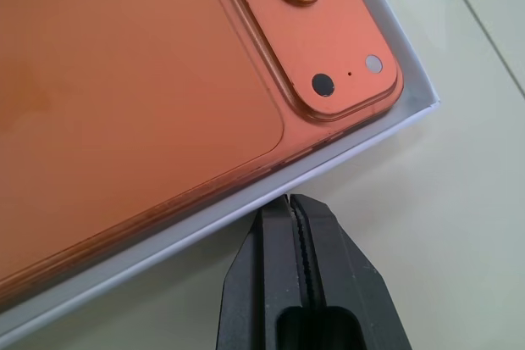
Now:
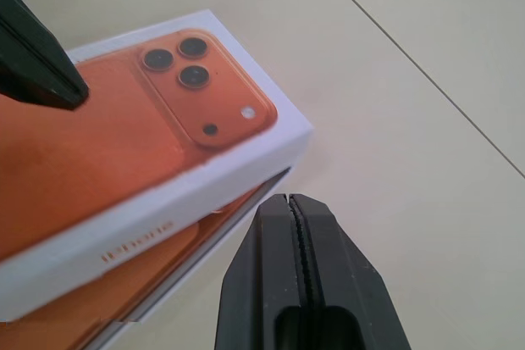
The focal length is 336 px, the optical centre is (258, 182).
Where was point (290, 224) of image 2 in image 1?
on the gripper
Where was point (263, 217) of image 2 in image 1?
on the gripper
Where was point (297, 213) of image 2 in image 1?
on the gripper
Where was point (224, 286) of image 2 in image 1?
on the gripper
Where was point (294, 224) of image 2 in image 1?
on the gripper
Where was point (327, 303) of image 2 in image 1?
on the gripper
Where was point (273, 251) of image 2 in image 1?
on the gripper
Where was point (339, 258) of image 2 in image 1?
on the gripper
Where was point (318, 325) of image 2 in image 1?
on the gripper
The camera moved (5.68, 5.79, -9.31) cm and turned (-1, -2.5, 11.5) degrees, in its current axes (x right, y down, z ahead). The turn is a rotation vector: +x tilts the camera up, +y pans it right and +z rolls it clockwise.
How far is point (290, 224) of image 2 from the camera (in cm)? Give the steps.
Match in image 1: it moves with the camera, so can't triangulate
Depth ≈ 7.6 cm
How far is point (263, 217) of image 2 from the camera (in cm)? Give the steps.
Match in image 1: it moves with the camera, so can't triangulate
Depth ≈ 7.8 cm
